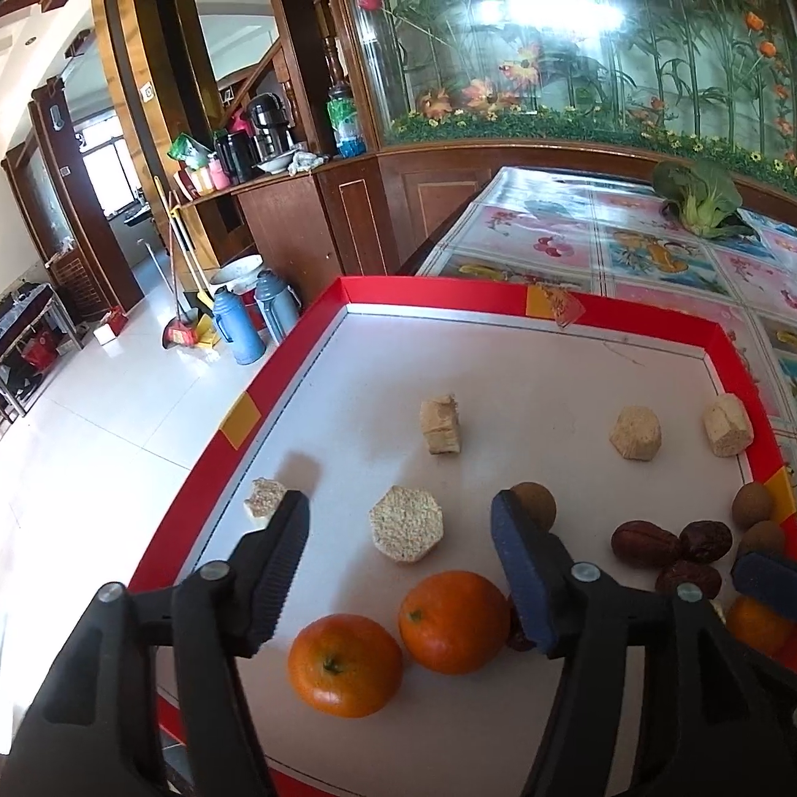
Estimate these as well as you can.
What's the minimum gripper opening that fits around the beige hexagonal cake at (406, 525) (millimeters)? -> 26mm
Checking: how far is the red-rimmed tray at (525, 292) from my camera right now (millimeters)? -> 208mm
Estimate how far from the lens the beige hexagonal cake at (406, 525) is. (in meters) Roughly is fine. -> 0.13m
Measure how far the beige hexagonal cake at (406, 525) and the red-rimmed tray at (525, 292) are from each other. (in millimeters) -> 154mm
